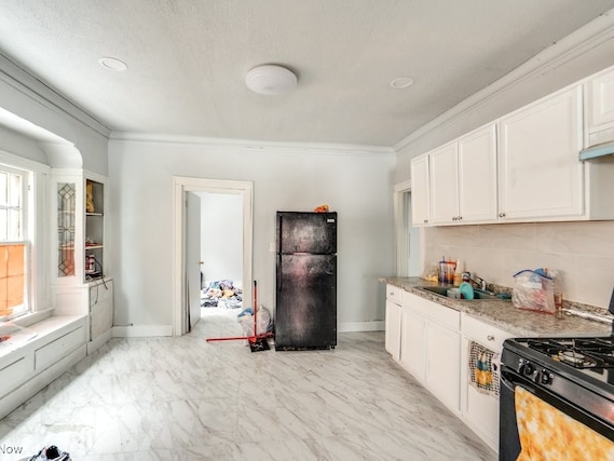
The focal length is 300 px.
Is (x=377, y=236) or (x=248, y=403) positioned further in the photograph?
(x=377, y=236)

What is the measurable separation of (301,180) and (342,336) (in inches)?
85.4

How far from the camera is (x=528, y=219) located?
5.91 ft

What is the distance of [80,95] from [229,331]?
3.07m

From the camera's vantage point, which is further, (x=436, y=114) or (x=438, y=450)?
(x=436, y=114)

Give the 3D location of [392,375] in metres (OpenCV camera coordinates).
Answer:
(0.82, 1.39, 2.84)

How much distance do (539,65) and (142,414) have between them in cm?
377

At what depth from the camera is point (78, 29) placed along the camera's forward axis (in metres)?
1.76

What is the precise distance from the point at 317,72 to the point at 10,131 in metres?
2.70

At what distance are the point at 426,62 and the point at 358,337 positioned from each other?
125 inches

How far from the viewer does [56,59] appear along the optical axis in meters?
2.09

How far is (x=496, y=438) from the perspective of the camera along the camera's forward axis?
170cm

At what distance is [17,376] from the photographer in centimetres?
223

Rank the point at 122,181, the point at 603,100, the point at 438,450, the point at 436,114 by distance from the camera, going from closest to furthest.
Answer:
the point at 603,100 → the point at 438,450 → the point at 436,114 → the point at 122,181

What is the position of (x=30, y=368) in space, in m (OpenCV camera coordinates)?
(-2.20, 1.10, 2.35)

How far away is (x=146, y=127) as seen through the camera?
346cm

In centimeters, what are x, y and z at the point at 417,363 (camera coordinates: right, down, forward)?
(95, 115, 255)

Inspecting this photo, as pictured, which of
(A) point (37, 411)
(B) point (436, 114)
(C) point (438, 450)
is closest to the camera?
(C) point (438, 450)

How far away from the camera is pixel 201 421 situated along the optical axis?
2141mm

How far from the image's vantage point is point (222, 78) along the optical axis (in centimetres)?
231

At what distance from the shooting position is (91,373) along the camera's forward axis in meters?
2.80

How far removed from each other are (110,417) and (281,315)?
1709 millimetres

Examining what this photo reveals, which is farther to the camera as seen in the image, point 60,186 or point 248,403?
point 60,186
